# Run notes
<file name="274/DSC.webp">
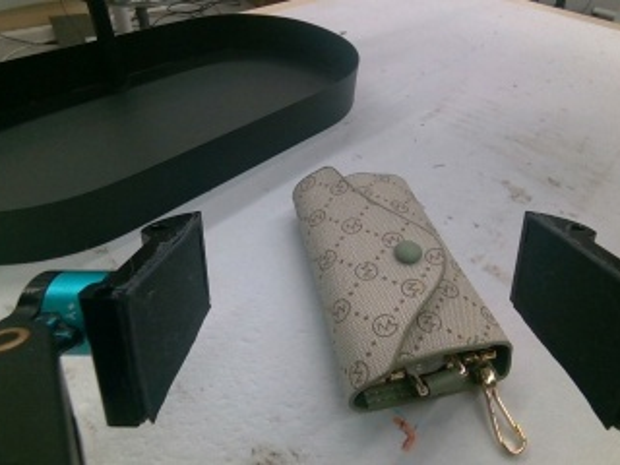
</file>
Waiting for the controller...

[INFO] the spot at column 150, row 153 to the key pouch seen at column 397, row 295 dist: 17.8 centimetres
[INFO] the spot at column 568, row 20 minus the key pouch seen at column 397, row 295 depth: 38.5 centimetres
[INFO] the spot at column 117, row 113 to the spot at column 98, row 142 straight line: 3.6 centimetres
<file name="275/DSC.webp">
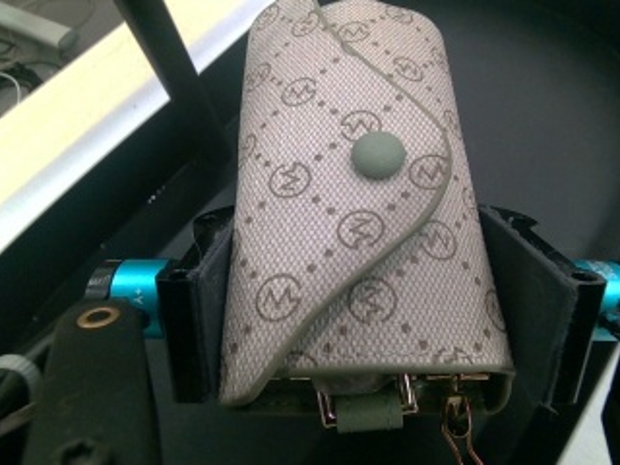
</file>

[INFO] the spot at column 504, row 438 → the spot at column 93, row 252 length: 14.4 centimetres
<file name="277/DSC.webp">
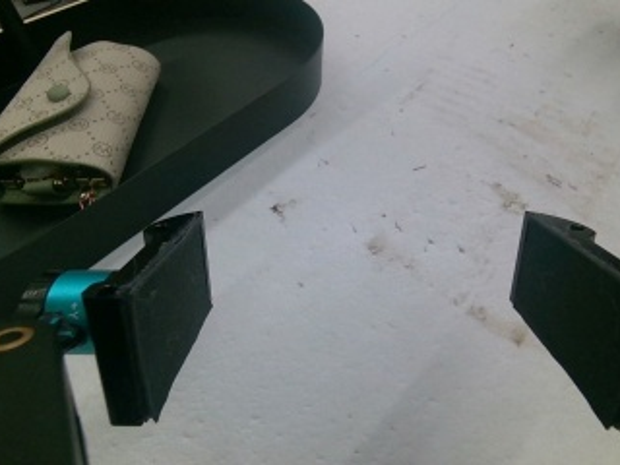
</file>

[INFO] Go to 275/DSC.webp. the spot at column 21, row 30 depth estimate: 106.7 centimetres
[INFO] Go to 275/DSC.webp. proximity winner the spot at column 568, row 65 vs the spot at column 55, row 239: The spot at column 55, row 239
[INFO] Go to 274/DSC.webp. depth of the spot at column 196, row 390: 14.9 centimetres
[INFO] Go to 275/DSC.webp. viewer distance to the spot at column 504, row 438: 11.3 centimetres
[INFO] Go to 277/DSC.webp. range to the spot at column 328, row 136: 23.9 centimetres
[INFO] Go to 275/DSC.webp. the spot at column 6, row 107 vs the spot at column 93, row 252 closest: The spot at column 93, row 252
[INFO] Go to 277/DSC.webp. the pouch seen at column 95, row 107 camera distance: 20.8 centimetres
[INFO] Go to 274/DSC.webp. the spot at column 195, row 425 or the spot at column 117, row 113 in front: The spot at column 195, row 425
